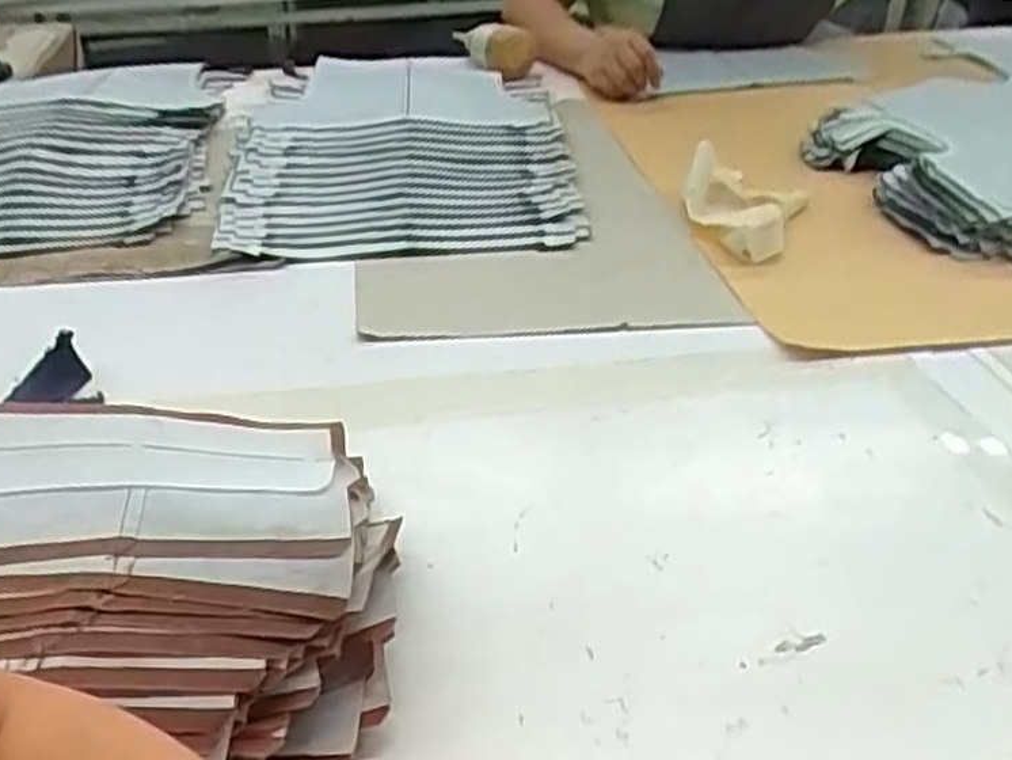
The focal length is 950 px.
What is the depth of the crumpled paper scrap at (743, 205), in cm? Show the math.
Edge pixels: (685, 178), (785, 233)
Actual size: about 10.8 cm
Apparent size = sqrt((785 - 685)^2 + (233 - 178)^2) = 114 px
Distance = focal length * actual size / apparent size = 950 * 10.8 / 114 = 90.0 cm
